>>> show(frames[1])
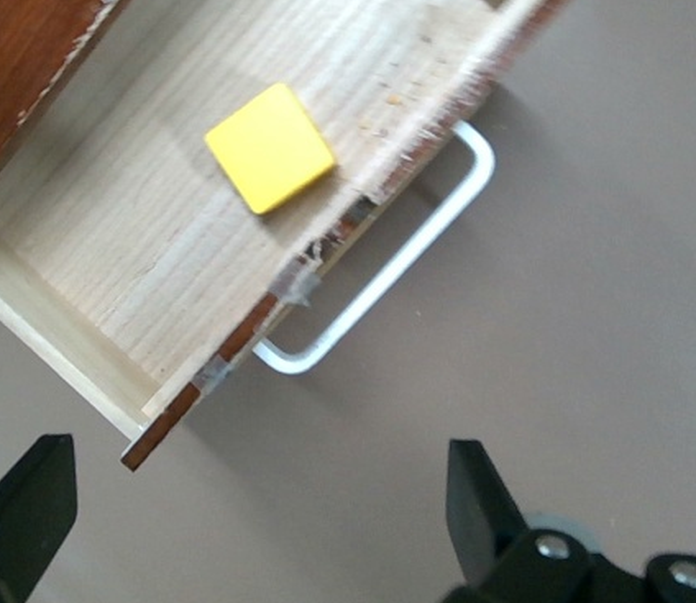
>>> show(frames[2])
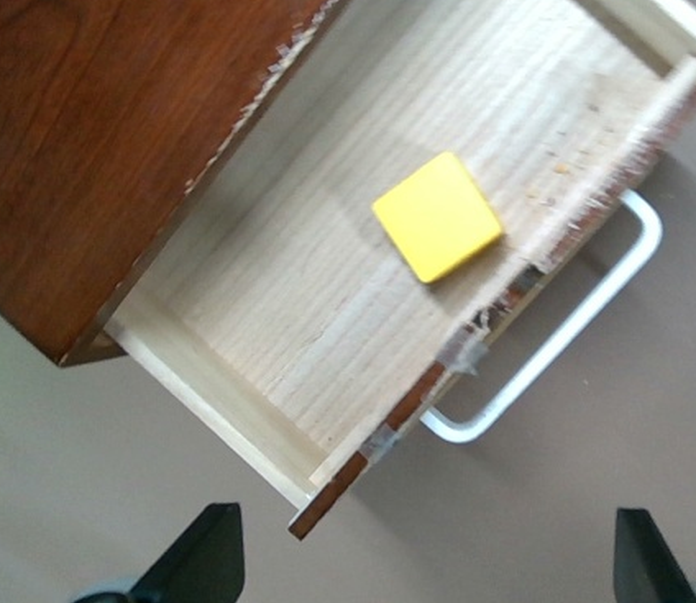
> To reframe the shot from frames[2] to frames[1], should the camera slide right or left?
right
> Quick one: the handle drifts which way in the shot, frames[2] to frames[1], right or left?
left
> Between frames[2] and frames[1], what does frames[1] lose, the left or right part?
left
